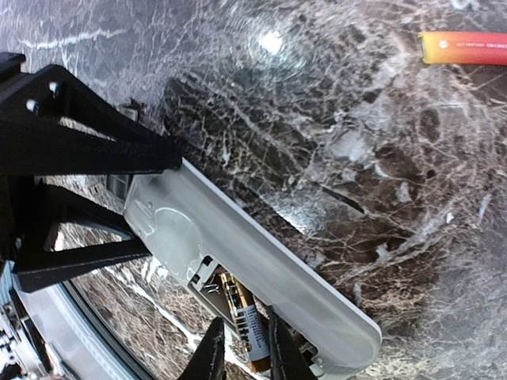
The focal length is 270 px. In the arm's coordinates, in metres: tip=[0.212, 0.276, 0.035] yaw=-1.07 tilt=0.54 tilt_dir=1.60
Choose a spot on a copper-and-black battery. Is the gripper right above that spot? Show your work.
Copper-and-black battery: pixel (249, 326)
Spot straight below the gripper: (247, 328)
Error right in the image: about 0.001 m
Error up in the image: about 0.003 m
Image right, in the arm's axes = (cos(yaw), sin(yaw)) = (cos(-1.07), sin(-1.07)) = (0.480, -0.877)
Image up, in the arm's axes = (-sin(yaw), cos(yaw)) = (0.877, 0.480)
Move = error right * image right + error up * image up = 0.001 * (0.480, -0.877) + 0.003 * (0.877, 0.480) = (0.003, 0.001) m
Goal = tip + move = (0.212, 0.276) + (0.003, 0.001) = (0.215, 0.277) m
Distance to move = sqrt(0.003^2 + 0.001^2) = 0.003 m
Lined up (within 0.02 m)? 0.003 < 0.02, so yes
